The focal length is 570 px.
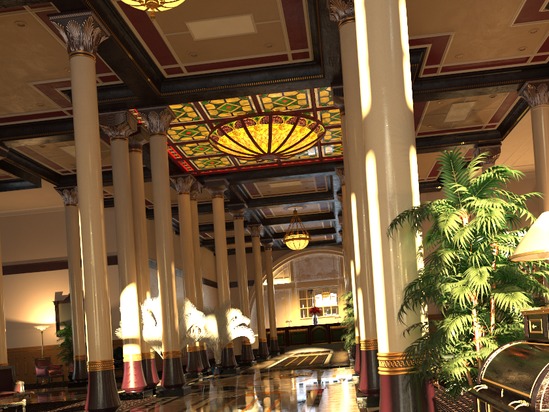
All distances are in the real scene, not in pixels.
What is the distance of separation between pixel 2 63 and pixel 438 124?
10.1 metres

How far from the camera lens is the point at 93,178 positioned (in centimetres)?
855

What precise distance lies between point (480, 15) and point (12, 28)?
24.9 ft

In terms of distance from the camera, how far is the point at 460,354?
128 inches

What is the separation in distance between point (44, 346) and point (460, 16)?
17135mm

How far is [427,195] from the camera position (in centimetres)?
2207

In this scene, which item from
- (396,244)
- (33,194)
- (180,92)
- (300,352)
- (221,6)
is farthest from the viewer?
(300,352)

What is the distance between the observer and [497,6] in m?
10.1

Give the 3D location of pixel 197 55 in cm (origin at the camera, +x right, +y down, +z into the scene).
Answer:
(-142, -262, 1103)

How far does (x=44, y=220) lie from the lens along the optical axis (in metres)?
21.2

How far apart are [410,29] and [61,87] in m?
6.67

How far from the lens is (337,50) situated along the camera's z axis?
10.5 m

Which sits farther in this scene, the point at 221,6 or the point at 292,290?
the point at 292,290

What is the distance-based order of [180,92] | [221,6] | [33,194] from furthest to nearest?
1. [33,194]
2. [180,92]
3. [221,6]

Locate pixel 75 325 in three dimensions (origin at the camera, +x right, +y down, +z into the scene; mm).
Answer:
(-5797, 3472, 16548)

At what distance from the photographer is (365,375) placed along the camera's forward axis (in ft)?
24.5

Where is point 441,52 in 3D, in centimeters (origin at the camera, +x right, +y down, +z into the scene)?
(316, -287, 1154)

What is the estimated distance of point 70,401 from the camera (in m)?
11.7

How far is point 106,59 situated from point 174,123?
3.81 meters

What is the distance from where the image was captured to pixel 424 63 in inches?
467

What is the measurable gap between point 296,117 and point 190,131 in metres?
2.68

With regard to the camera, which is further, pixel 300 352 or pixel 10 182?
pixel 300 352

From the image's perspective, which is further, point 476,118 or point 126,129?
point 476,118
